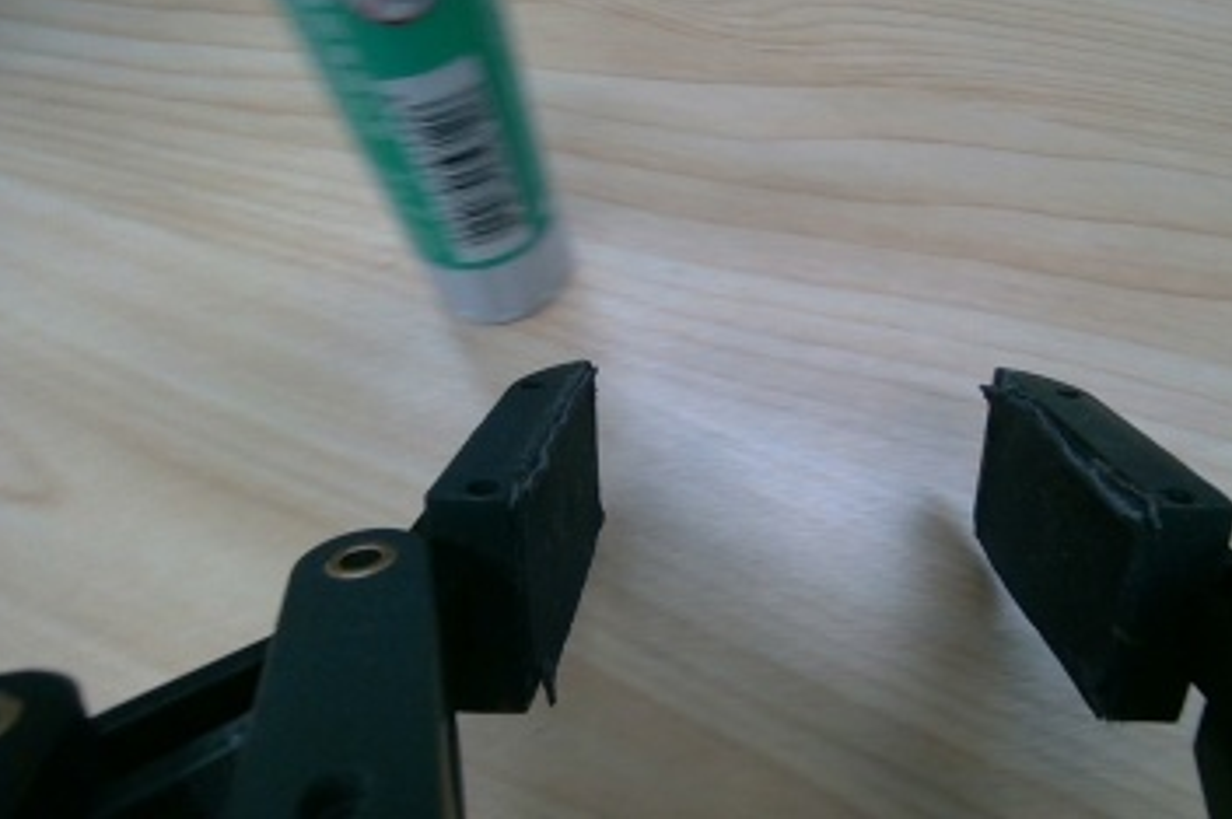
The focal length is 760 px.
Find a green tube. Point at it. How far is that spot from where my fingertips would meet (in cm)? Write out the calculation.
Where the fingertips would meet: at (786, 443), depth ~ 11.2 cm
Green tube: at (442, 145), depth ~ 10.0 cm
Forward = object depth - fingertip depth = 10.0 - 11.2 = -1.2 cm
Right of the fingertips ~ -4.6 cm
Down from the fingertips ~ -4.0 cm
Straight-line distance = sqrt(forward**2 + right**2 + down**2) = sqrt((-1.2)**2 + (-4.6)**2 + (-4.0)**2) = 6.2 cm
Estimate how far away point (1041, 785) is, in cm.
9.7
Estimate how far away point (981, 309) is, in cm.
13.2
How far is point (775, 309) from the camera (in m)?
0.13
